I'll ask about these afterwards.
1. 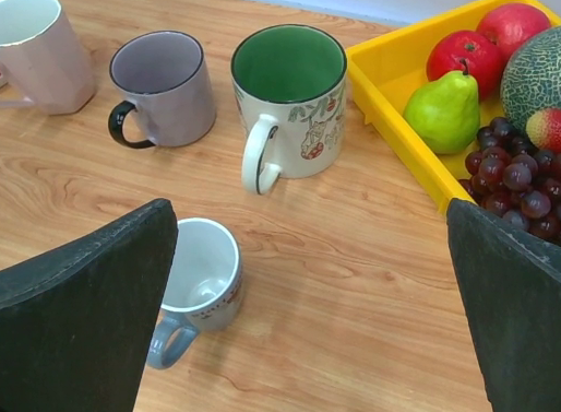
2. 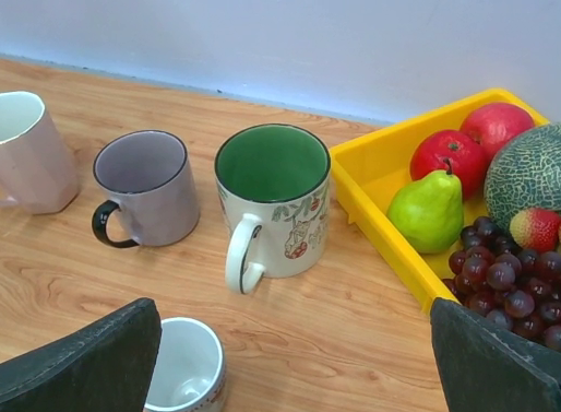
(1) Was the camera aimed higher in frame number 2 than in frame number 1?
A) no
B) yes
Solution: B
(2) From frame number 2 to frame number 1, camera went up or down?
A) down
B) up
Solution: A
